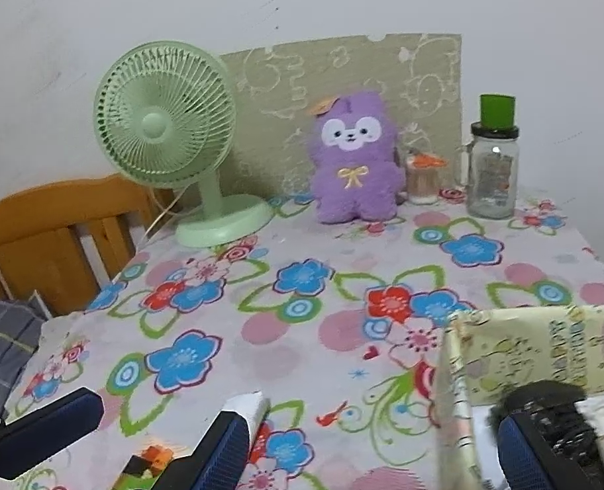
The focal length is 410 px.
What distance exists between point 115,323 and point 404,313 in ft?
1.180

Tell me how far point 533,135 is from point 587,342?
524 mm

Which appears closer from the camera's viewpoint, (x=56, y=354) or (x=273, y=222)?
(x=56, y=354)

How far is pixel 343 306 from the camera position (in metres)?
0.430

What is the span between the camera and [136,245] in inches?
34.85

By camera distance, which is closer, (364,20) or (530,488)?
(530,488)

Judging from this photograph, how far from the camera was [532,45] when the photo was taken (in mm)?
552

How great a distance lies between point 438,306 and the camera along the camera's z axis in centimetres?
40.2

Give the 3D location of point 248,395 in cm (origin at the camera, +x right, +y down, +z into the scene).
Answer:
(-4.6, 11.9, 31.1)

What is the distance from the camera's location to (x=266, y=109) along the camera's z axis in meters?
0.704

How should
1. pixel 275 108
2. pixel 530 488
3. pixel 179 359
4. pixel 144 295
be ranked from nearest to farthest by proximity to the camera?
pixel 530 488
pixel 179 359
pixel 144 295
pixel 275 108

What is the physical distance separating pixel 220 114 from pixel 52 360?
14.92 inches

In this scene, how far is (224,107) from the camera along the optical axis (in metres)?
0.517

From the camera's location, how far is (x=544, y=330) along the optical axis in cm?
22.5

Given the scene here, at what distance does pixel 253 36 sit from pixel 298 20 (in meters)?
0.080

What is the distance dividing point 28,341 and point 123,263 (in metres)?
0.323

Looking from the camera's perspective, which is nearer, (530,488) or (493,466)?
(530,488)

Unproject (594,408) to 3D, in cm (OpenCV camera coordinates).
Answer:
(19.3, 10.4, 20.3)

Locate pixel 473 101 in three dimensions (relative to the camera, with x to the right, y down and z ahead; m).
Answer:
(0.279, -0.256, 0.625)

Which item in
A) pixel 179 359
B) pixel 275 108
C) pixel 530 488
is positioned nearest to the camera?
pixel 530 488

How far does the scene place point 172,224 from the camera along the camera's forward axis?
2.461 feet

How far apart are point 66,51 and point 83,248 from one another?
467 millimetres

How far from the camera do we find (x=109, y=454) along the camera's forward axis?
0.299 m
